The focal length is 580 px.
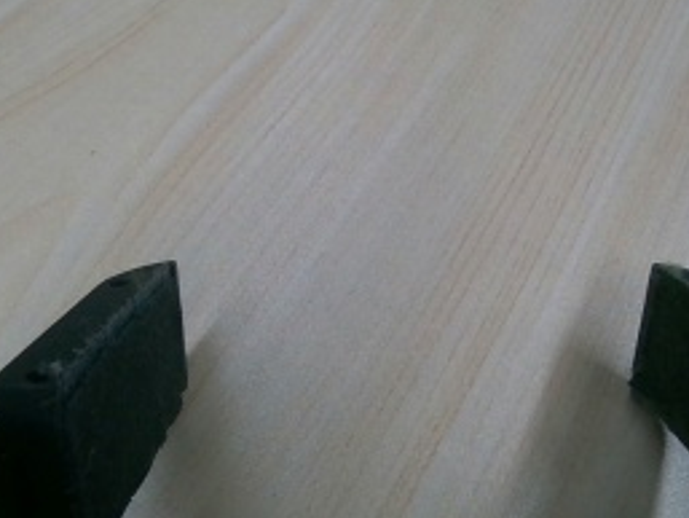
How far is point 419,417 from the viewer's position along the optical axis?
10.0 centimetres

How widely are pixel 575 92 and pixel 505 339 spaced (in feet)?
0.21

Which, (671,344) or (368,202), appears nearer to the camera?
(671,344)

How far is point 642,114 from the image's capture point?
0.13 metres

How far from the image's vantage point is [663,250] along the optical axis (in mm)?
114

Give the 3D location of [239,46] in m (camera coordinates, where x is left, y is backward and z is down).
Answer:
(0.026, -0.143, -0.052)

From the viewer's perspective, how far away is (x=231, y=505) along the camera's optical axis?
3.71 inches

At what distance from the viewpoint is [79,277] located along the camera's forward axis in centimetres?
11.4

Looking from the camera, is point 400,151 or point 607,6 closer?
point 400,151

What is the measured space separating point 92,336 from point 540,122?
10.4 cm

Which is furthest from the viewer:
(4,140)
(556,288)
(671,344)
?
(4,140)

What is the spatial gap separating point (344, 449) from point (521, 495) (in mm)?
30

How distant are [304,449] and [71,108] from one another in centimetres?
9.4

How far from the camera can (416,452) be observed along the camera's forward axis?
0.10m

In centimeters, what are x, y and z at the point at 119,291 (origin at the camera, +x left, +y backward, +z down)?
(3.0, -7.9, 0.4)

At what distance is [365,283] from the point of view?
0.369 ft

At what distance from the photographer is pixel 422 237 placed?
0.12 m

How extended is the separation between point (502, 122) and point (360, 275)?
0.164 ft

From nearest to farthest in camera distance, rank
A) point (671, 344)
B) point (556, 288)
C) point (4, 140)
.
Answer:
point (671, 344) → point (556, 288) → point (4, 140)

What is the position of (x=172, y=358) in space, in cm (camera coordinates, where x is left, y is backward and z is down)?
(2.5, -8.5, 1.4)

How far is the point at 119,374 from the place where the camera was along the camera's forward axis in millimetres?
71
